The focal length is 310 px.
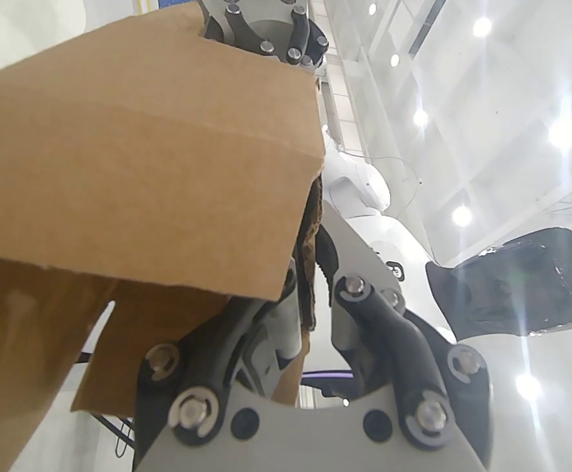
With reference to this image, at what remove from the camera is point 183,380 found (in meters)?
0.07

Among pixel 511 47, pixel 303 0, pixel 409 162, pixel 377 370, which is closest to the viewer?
pixel 377 370

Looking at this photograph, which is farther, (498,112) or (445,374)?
(498,112)

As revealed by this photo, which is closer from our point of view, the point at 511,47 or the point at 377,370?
the point at 377,370

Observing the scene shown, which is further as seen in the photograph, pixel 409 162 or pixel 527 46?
pixel 409 162

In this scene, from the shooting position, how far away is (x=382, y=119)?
18.155 ft

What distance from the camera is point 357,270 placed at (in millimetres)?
97

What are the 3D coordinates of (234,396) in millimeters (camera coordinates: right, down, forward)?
(-10, 32, 67)

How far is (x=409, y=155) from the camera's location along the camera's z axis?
521.3 centimetres

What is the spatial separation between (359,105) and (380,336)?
6.61 meters

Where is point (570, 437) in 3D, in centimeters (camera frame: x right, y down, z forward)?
(298.9, 216.3, 301.0)

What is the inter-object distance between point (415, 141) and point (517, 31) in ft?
6.85

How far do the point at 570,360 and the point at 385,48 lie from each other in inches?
219.74

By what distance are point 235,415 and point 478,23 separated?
5.50 metres

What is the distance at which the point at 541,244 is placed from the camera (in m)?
0.47

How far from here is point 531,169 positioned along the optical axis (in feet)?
11.99

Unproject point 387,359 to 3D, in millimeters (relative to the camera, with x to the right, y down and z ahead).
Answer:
(24, 29, 73)

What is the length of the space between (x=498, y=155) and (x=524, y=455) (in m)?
3.69

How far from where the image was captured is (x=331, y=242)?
0.11 metres

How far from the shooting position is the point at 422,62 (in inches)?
187.49

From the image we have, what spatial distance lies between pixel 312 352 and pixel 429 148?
5251 millimetres

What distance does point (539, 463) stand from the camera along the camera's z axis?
3237 millimetres

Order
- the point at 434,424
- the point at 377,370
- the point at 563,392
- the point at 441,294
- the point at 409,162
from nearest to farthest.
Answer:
the point at 434,424
the point at 377,370
the point at 441,294
the point at 563,392
the point at 409,162
